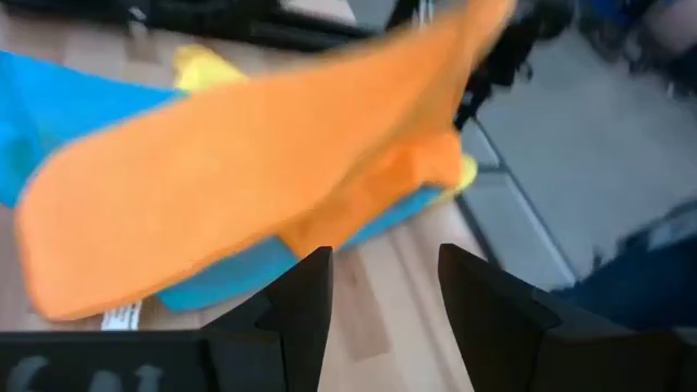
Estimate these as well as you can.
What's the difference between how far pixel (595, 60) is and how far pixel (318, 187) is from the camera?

My estimate is 376.2 cm.

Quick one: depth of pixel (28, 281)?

19.0 cm from the camera.

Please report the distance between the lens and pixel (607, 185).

About 255.0 cm.

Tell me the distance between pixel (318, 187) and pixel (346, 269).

They're about 12.4 cm apart.

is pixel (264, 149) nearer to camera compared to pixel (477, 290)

no

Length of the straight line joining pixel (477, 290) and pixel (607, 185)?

roughly 308.1 cm

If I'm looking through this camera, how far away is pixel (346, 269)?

Close to 29.6 cm.

